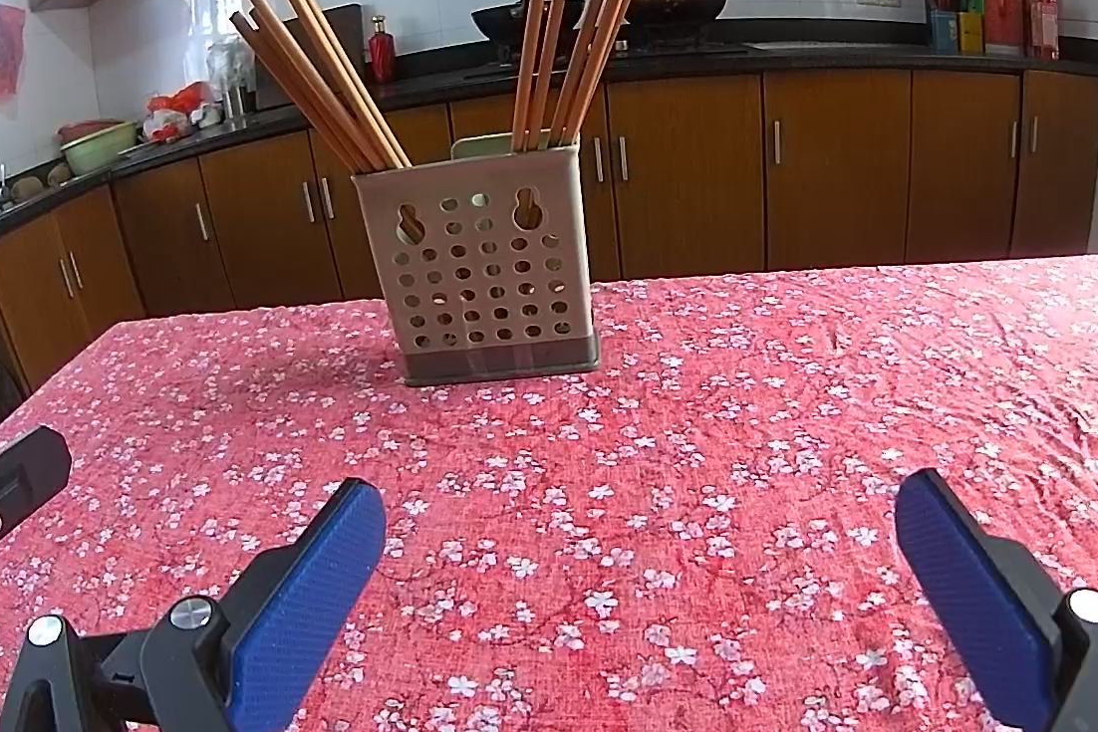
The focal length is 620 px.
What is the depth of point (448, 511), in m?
0.27
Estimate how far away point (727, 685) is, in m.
0.18
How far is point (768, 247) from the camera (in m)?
1.60
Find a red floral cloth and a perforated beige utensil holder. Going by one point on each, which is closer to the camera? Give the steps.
Red floral cloth: pixel (645, 683), depth ≈ 18.8 cm
Perforated beige utensil holder: pixel (479, 243), depth ≈ 34.8 cm
Depths: 18.8 < 34.8
Answer: red floral cloth
